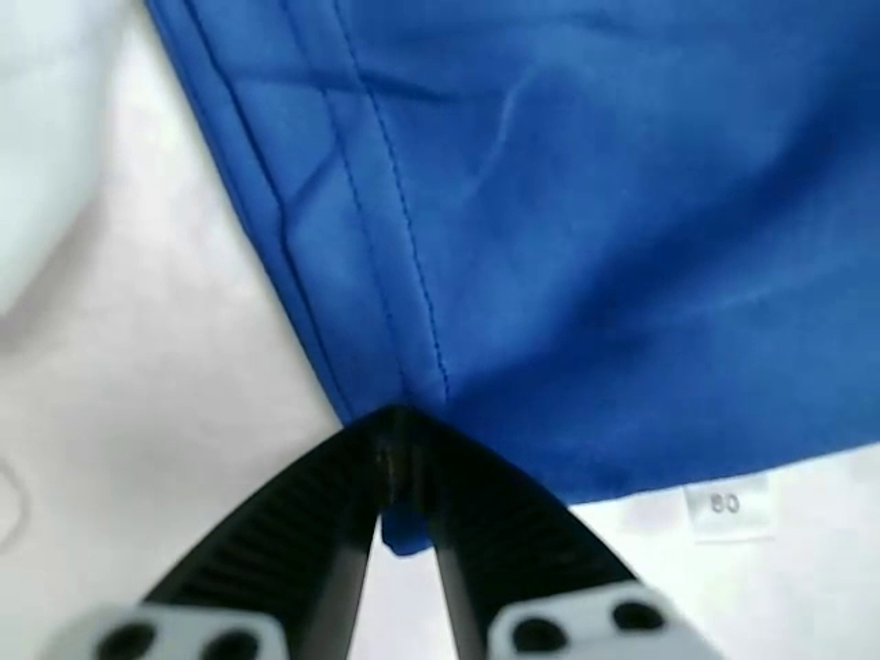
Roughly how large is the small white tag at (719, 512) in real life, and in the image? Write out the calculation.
True size ≈ 1.7 cm
Edge pixels: (691, 517), (771, 504)
Size in the image = √((771 - 691)² + (517 - 504)²) = 81 px
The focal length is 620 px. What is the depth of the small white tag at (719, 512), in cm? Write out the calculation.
Depth = focal length · true size / size in the image = 620 · 1.7 / 81 = 13.0 cm
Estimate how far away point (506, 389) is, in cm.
12.9
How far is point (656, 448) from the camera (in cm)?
12.7
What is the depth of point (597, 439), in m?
0.128
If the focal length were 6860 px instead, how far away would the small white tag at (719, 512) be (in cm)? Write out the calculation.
Depth = focal length · true size / size in the image = 6860 · 1.7 / 81 = 144.0 cm
